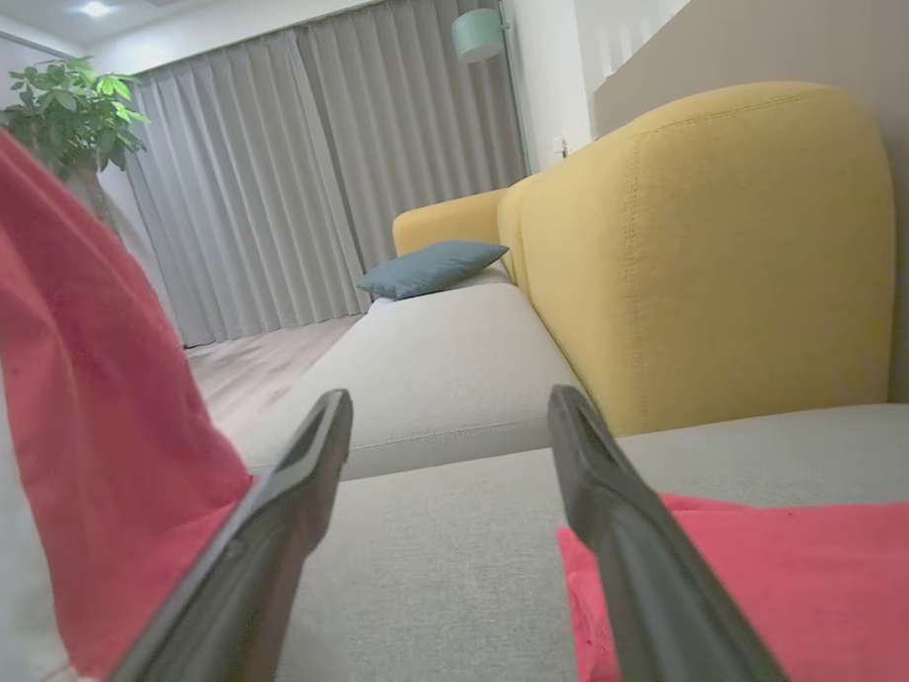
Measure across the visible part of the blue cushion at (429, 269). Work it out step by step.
Real span: about 52.0 cm
Edge pixels: (369, 292), (498, 244)
Span in the image = sqrt((498 - 369)^2 + (292 - 244)^2) = 138 px
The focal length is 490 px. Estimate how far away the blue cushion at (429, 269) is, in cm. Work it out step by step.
Depth = focal length * real span / span in the image = 490 * 52.0 / 138 = 184.6 cm
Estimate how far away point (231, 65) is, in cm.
351.7
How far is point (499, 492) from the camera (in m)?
0.406
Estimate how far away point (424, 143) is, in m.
3.610
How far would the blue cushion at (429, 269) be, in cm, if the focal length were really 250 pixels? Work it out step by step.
Depth = focal length * real span / span in the image = 250 * 52.0 / 138 = 94.2 cm
